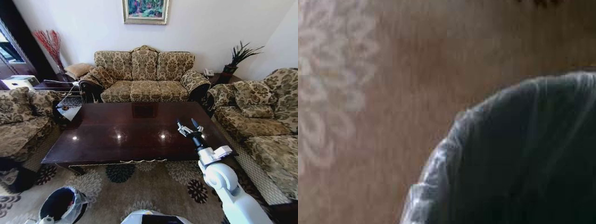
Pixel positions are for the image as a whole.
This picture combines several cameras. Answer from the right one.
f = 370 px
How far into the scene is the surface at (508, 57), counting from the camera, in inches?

27.1 in.

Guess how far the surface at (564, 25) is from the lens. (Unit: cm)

73.0 cm.

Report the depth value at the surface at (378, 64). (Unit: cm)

68.5 cm.

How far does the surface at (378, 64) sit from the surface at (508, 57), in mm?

232 mm.

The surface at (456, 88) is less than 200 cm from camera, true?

Yes.

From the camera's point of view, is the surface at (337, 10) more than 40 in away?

No.

